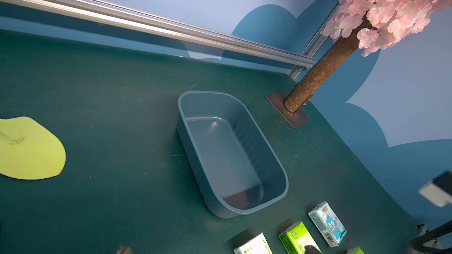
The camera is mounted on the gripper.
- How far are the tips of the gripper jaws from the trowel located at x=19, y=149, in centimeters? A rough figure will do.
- Around 29 centimeters to the trowel located at x=19, y=149.
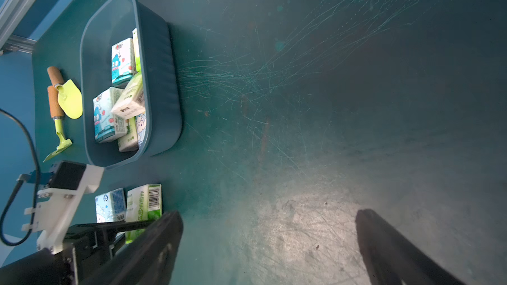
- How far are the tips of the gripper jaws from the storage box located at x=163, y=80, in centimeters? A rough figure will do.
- Around 27 centimeters to the storage box located at x=163, y=80.
